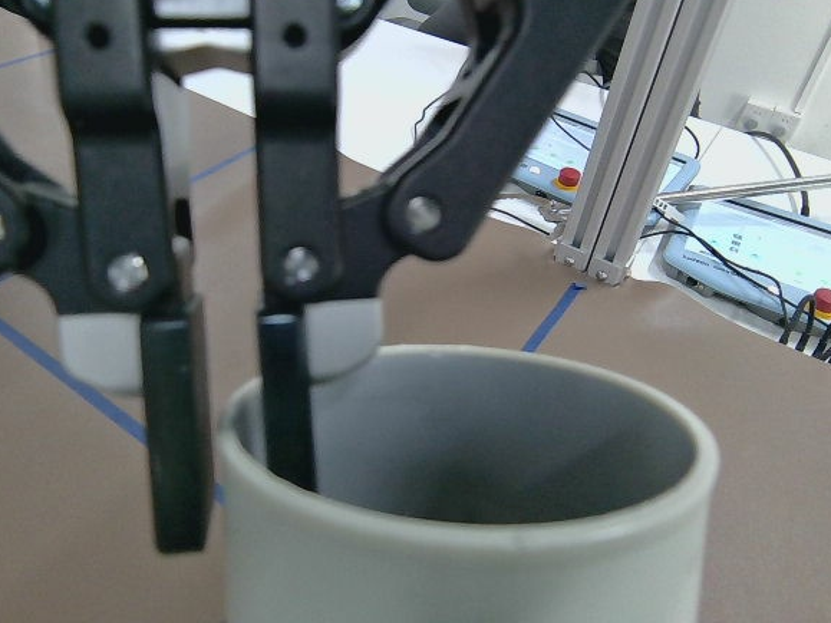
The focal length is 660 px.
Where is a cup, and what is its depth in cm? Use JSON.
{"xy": [503, 487], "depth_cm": 16.5}
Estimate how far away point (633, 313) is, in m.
0.59
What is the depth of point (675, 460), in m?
0.13
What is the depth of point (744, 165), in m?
1.06
